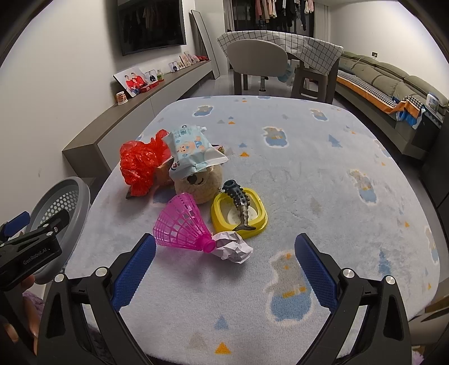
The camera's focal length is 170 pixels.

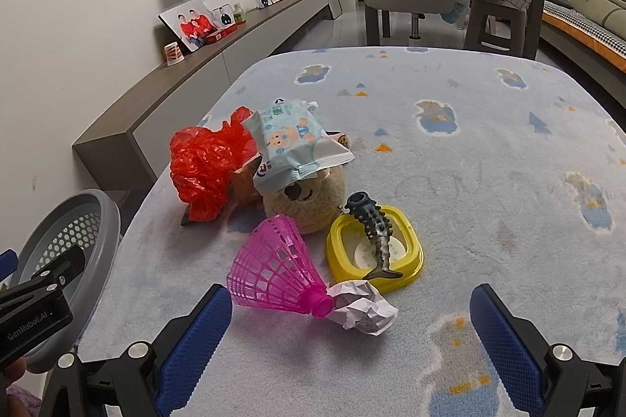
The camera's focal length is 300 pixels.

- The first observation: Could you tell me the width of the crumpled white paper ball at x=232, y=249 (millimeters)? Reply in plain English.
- About 39 mm across.
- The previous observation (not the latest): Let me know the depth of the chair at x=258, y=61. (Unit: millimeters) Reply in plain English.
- About 744 mm.
